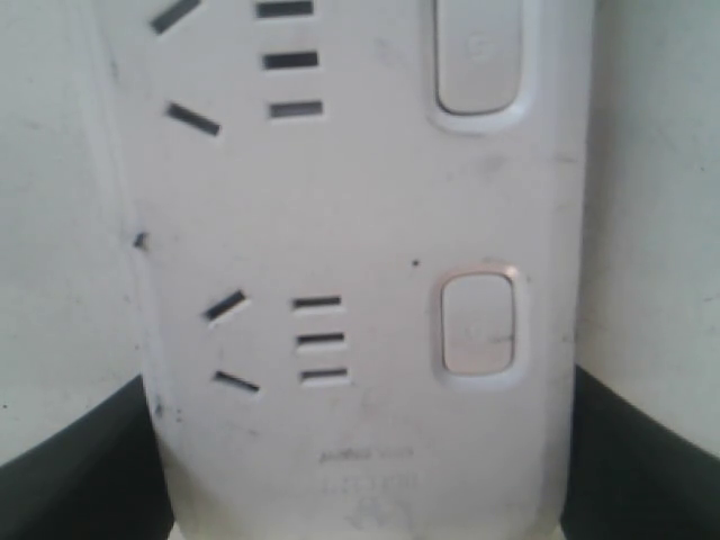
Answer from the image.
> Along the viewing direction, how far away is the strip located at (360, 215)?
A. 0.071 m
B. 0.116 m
A
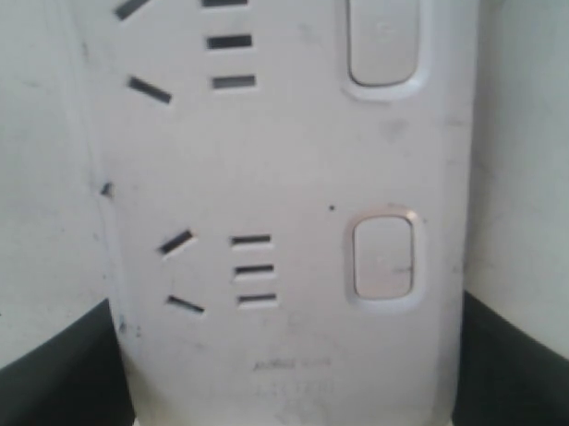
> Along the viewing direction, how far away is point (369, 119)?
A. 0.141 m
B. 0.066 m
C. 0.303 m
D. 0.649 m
B
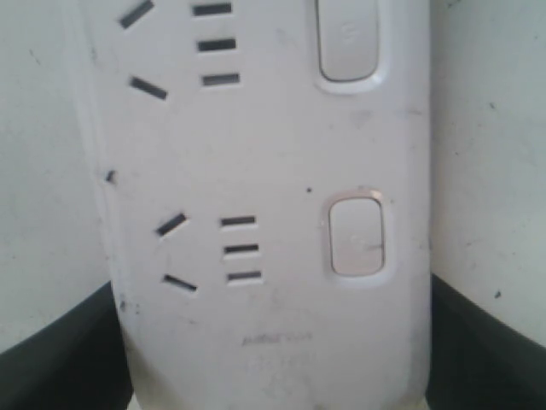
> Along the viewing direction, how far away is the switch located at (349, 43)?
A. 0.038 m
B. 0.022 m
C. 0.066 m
C
